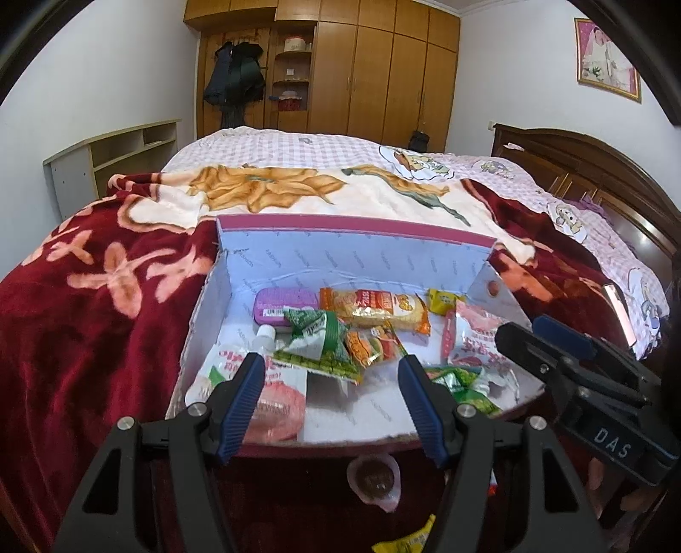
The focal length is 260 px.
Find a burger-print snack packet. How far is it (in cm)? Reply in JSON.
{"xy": [360, 308], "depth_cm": 22.8}
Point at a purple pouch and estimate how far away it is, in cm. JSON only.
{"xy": [270, 304], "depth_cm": 22.5}
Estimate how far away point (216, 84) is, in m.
2.11
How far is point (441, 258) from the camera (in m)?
0.25
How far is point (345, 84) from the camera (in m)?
2.05
